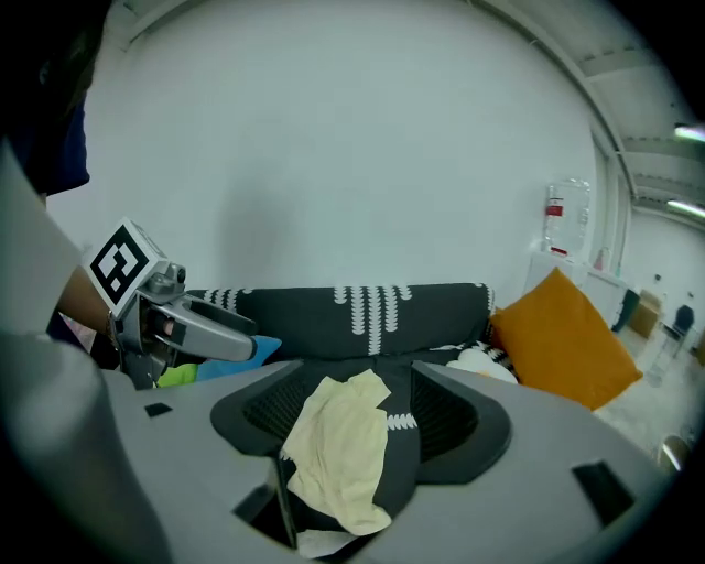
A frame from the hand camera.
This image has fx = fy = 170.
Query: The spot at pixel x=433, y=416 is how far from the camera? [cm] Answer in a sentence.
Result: The spot at pixel x=433, y=416 appears at a camera distance of 6.6 cm.
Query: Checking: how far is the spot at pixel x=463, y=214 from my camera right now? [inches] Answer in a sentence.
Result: From the lens, the spot at pixel x=463, y=214 is about 24.5 in away.
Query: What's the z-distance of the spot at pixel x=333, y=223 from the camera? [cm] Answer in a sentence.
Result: The spot at pixel x=333, y=223 sits 61.1 cm from the camera.
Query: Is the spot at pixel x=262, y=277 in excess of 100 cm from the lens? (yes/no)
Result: No.
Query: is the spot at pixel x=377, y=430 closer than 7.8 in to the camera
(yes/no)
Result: No.
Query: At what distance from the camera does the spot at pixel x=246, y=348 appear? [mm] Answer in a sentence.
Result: The spot at pixel x=246, y=348 appears at a camera distance of 122 mm.
